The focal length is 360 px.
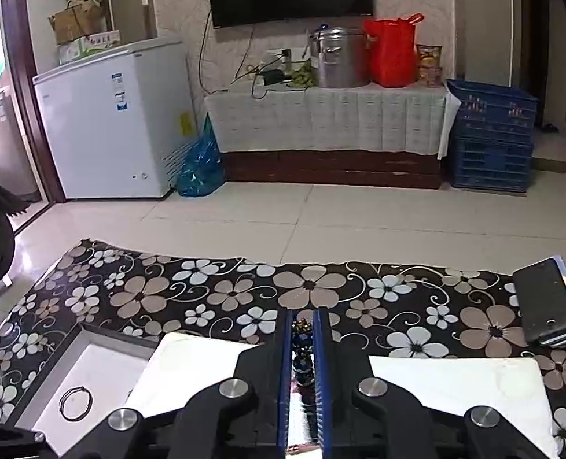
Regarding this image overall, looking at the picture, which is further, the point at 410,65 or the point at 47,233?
the point at 47,233

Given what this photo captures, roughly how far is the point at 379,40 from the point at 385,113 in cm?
34.1

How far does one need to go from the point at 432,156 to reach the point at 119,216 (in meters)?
1.582

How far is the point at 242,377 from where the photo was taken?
0.086 meters

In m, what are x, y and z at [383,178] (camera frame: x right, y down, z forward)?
(0.485, -0.245, 1.658)

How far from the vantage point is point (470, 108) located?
1.397 metres

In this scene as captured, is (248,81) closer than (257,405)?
No

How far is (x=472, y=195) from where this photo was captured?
1.557 meters

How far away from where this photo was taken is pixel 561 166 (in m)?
1.774

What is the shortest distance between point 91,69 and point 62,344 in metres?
1.592

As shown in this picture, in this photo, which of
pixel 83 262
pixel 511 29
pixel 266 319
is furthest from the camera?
pixel 511 29

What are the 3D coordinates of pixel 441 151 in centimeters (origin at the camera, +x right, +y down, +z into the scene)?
(71.5, -35.9, 148.0)

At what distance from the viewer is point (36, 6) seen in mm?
1437

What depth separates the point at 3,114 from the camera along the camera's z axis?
5.691 feet

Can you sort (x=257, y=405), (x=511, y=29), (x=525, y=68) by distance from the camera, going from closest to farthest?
(x=257, y=405) < (x=511, y=29) < (x=525, y=68)

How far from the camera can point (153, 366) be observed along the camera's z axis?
11.19 inches

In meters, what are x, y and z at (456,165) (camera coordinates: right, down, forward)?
(0.832, -0.312, 1.556)

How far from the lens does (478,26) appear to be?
142.7 cm

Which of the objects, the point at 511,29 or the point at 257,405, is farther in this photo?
the point at 511,29

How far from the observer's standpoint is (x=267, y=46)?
5.972 ft

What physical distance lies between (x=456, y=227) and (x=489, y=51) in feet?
3.331

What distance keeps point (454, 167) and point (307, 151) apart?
2.400ft
